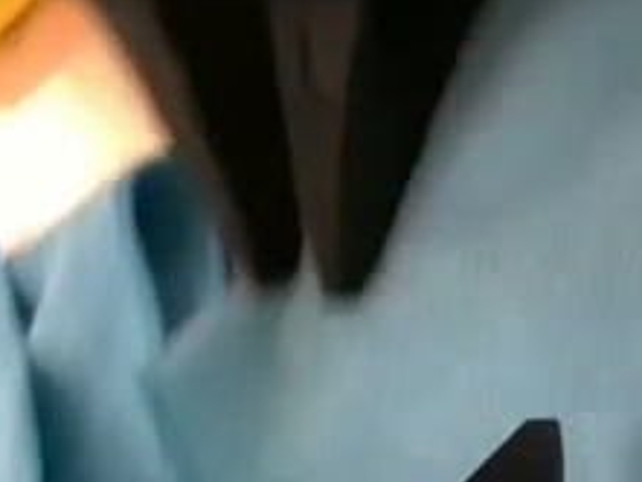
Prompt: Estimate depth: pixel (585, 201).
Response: 0.14 m.

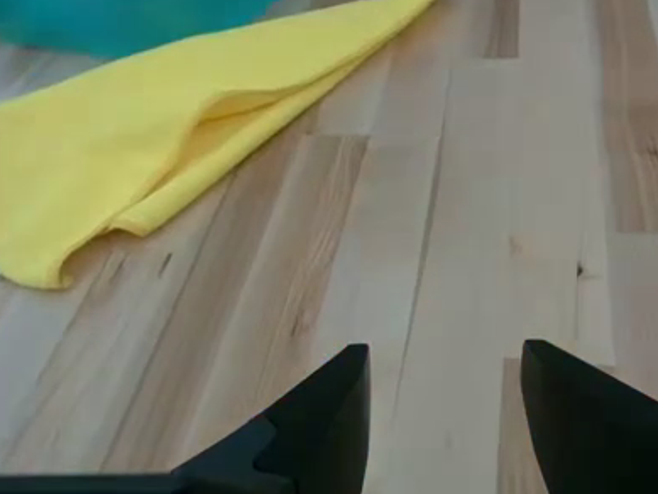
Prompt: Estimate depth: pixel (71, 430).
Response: 0.25 m.

